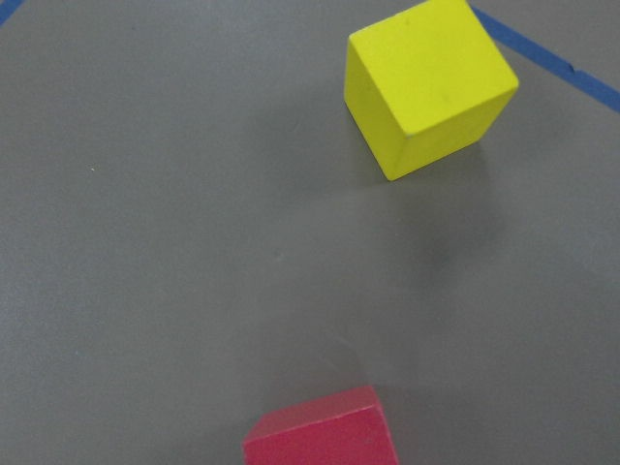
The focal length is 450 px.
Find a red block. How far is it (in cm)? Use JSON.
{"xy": [339, 428], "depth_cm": 15.3}
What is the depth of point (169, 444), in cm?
20.0
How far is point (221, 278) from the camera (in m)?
0.213
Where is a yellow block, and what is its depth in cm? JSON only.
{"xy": [429, 81], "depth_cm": 17.3}
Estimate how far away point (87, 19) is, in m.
0.246
